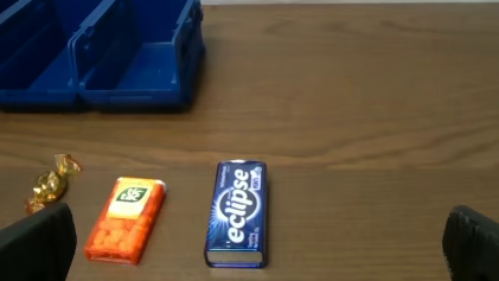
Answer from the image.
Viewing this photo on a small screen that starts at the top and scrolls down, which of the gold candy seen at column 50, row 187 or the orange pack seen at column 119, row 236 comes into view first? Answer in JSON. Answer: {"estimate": "the gold candy"}
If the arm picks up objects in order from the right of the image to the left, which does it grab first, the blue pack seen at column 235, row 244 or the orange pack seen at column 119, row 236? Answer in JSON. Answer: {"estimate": "the blue pack"}
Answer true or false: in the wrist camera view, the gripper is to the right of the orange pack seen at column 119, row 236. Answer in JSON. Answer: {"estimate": "true"}
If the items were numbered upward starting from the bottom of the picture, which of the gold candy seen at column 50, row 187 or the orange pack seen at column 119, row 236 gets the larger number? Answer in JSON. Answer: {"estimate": "the gold candy"}
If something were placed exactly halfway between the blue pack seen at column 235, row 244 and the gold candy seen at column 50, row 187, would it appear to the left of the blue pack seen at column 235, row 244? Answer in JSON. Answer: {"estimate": "yes"}
